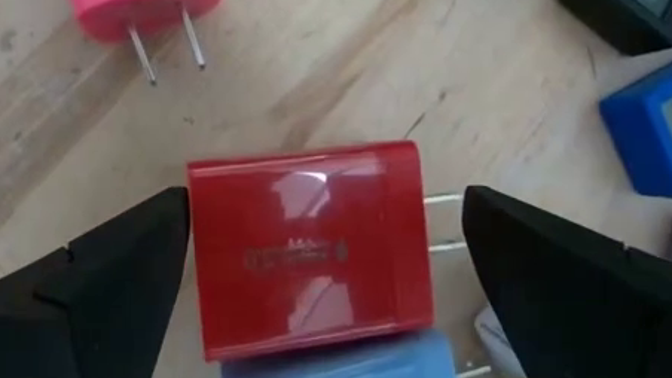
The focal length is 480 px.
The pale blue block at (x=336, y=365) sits 9.9 centimetres from the camera.
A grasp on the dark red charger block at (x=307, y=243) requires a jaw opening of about 4.5 centimetres.
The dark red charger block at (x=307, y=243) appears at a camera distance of 9.1 centimetres.
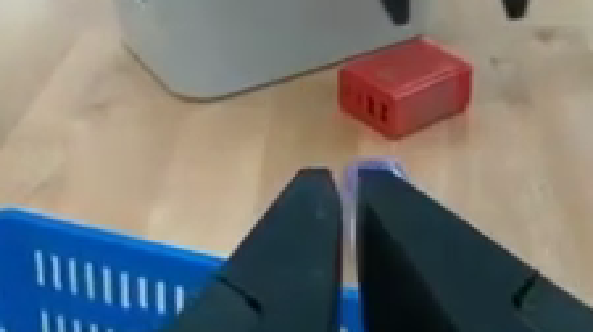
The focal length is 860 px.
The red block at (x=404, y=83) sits 48.1 centimetres from the camera.
